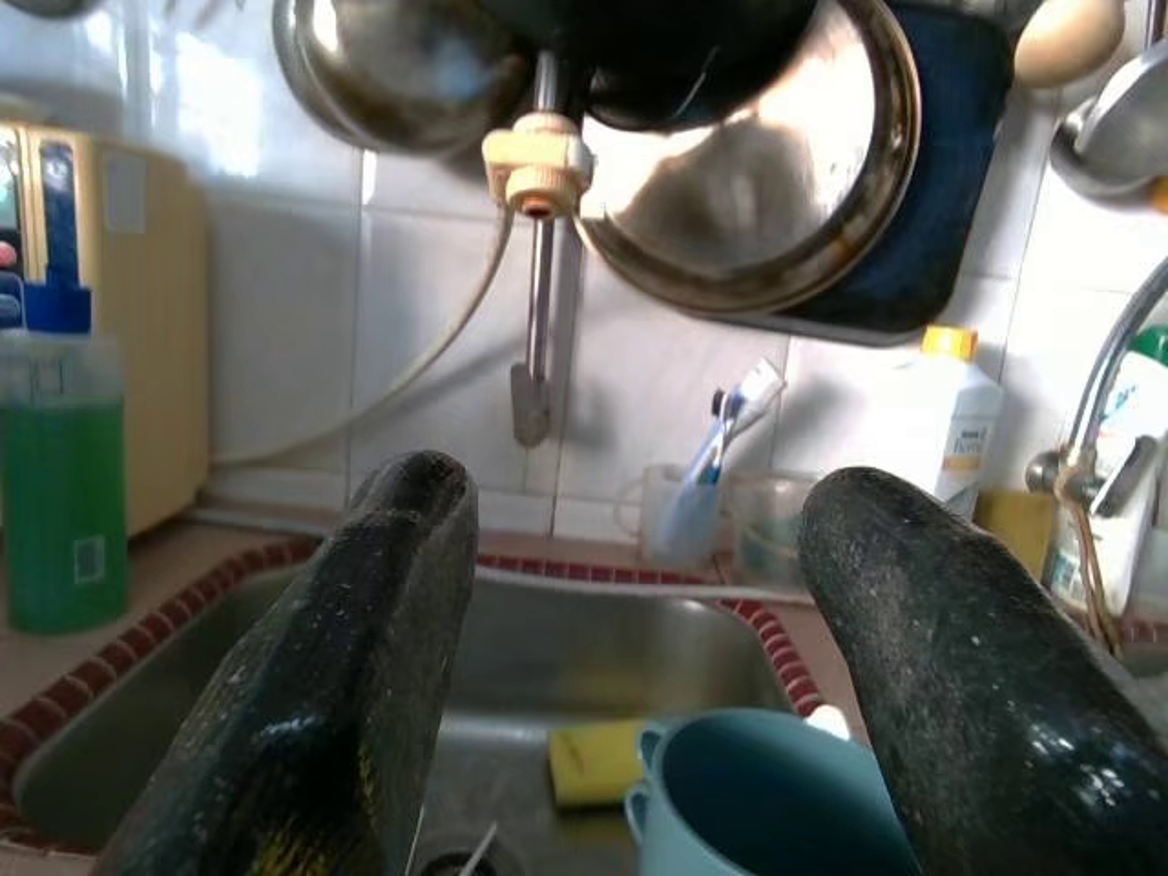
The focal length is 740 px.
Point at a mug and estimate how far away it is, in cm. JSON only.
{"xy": [749, 792], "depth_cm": 25.8}
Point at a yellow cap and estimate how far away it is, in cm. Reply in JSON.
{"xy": [955, 342], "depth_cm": 57.9}
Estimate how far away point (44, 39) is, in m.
0.604
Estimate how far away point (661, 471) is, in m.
0.650
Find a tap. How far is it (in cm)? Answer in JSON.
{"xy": [1101, 493], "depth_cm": 59.7}
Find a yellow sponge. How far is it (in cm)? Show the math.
Position in the image: (594, 761)
Edges: (594, 725), (602, 805)
Size in the image = √((602 - 594)² + (805 - 725)²) = 80 px
True size ≈ 6.4 cm
Depth = focal length · true size / size in the image = 740 · 6.4 / 80 = 59.2 cm
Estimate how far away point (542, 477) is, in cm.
67.6
